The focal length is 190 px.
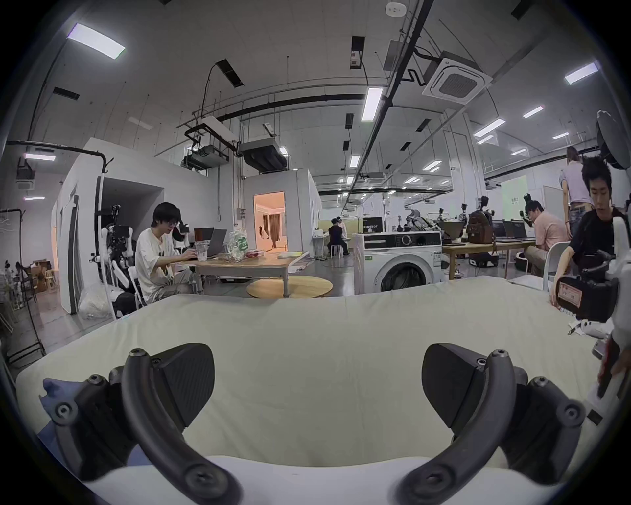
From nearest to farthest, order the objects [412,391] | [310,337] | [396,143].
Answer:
1. [412,391]
2. [310,337]
3. [396,143]

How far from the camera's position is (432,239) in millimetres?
1142

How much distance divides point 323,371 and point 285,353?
121 millimetres

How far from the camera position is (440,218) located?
5.445 metres

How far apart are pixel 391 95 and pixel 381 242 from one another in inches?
144.63

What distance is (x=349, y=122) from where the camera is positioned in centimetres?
597.6

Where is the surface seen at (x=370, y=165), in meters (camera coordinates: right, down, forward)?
(2.490, -3.977, 7.691)

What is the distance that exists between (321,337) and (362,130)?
8.223 m

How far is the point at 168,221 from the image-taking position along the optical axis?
1.145m

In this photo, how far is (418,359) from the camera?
1.132 ft

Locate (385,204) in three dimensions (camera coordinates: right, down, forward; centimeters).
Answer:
(290.2, -198.8, 723.4)

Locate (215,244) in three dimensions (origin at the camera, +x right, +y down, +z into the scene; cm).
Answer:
(-75.4, -6.6, 128.7)

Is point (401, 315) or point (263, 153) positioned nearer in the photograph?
point (401, 315)

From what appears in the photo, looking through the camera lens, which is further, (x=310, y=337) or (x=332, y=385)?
(x=310, y=337)

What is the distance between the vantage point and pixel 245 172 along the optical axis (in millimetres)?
6189

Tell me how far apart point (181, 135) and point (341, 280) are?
6306 millimetres

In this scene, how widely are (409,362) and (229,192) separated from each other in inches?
248.62

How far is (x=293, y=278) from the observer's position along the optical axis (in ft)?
6.470

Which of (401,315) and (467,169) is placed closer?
(401,315)

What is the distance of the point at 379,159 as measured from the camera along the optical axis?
24.859 feet

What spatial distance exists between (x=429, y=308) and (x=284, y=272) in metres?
0.853

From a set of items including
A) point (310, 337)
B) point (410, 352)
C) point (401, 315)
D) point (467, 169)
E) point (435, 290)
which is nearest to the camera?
point (410, 352)

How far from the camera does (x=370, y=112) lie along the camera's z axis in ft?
10.398
